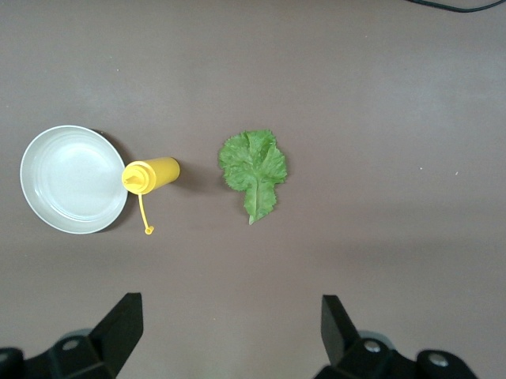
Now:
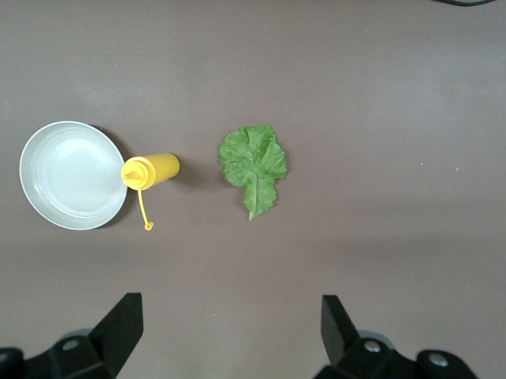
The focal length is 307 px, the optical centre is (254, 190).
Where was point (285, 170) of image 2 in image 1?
[285, 174]
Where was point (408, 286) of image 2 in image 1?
[408, 290]
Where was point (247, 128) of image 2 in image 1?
[247, 132]
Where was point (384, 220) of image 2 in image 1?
[384, 224]
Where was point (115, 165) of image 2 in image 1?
[116, 169]
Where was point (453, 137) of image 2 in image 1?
[452, 142]
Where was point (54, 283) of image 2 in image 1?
[53, 287]
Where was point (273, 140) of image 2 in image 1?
[273, 144]
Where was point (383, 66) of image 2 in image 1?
[383, 71]
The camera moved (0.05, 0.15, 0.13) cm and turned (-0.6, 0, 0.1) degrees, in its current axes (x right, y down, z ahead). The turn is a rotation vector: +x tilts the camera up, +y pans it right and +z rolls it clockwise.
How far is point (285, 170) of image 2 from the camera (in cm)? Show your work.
In image 1: (285, 174)
Lens distortion: small
Without the rotation = (285, 174) rotated by (0.6, 0, -0.1) degrees = (285, 171)
Disparity in y = 171 - 170 = 1 px, too small to triangulate
Depth by eye: about 54.0 cm
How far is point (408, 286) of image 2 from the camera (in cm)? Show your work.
In image 1: (408, 290)
Lens distortion: small
Without the rotation = (408, 290) rotated by (0.6, 0, -0.1) degrees = (408, 286)
Disparity in x = 408 - 408 = 0 px, too small to triangulate
Depth by eye: about 58.8 cm
